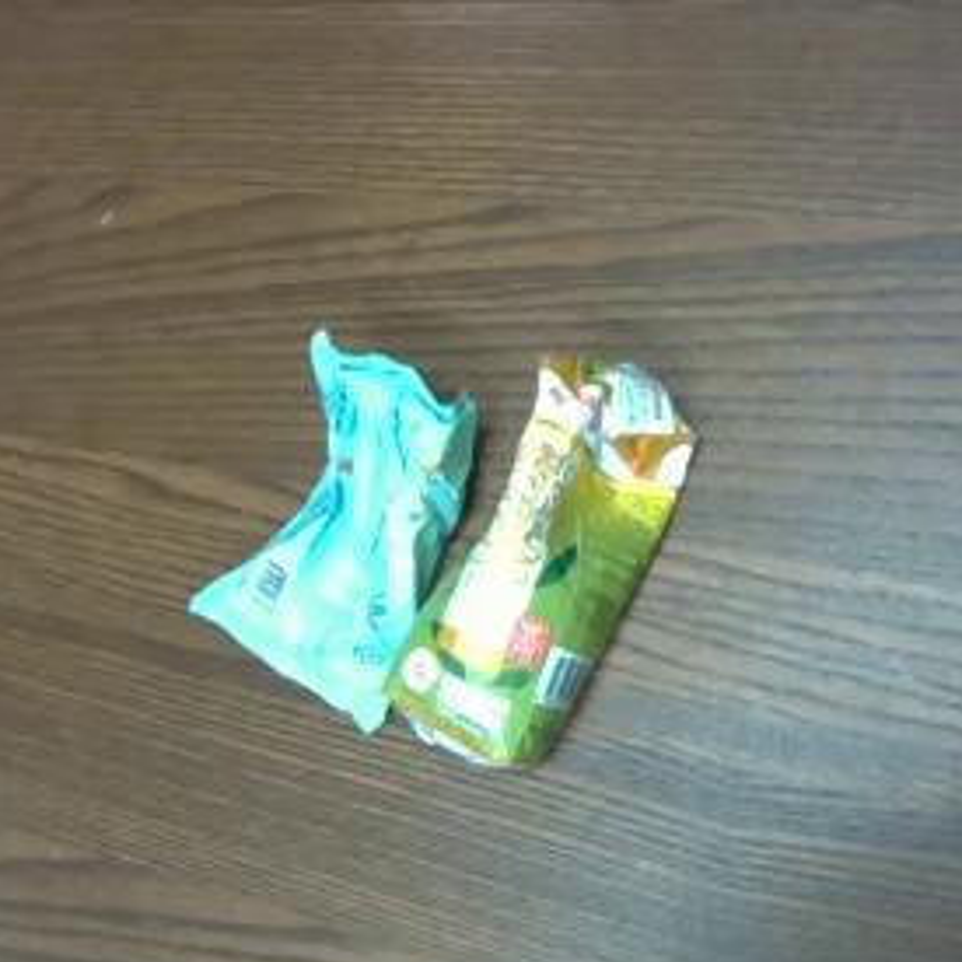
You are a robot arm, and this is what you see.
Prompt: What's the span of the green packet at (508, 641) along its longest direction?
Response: 5 in or so.

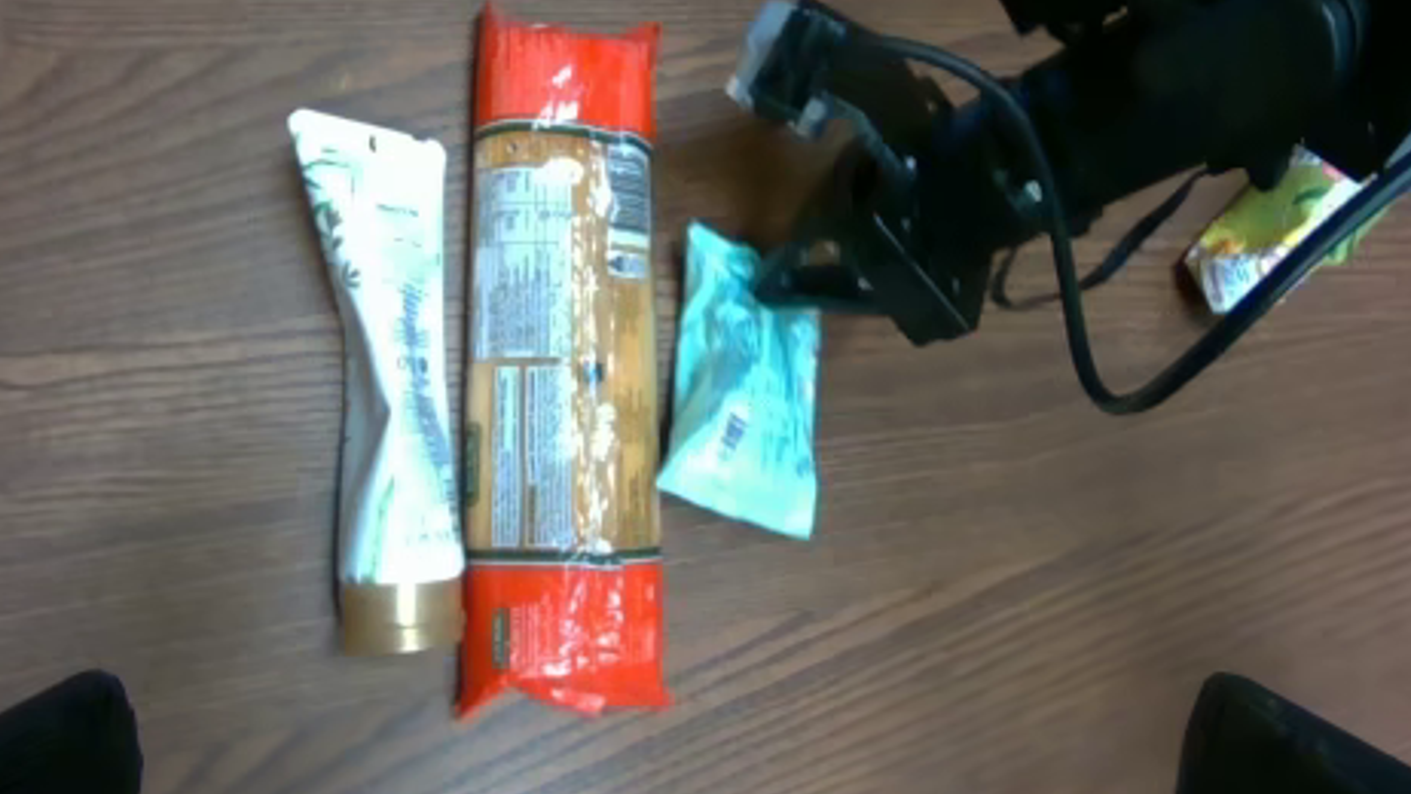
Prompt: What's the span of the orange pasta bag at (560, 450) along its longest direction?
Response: 11 in or so.

